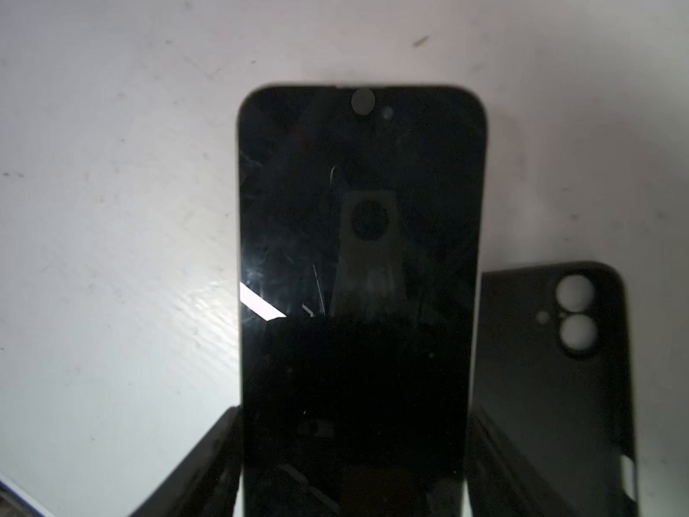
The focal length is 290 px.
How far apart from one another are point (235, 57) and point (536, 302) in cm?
17.7

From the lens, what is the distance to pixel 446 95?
7.6cm

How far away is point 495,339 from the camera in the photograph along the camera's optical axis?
135 mm

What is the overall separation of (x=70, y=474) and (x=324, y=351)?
16.7cm

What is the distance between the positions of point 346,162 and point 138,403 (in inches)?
6.02

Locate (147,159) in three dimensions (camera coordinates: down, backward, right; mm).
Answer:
(-44, -140, -93)

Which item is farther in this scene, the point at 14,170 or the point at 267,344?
the point at 14,170

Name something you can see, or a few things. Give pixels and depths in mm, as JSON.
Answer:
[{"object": "black phone case", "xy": [554, 380], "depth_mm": 136}]

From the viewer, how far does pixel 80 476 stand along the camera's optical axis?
151mm

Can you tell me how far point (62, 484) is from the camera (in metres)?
0.151

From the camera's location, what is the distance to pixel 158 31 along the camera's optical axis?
0.448ft

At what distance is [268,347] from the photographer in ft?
0.270

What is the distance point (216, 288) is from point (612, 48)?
214mm

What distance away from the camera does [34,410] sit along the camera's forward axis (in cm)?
15.0

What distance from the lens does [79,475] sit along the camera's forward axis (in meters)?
0.151

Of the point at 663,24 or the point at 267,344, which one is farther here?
the point at 663,24

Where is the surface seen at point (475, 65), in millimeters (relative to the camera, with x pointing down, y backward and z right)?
(-84, -132, 61)
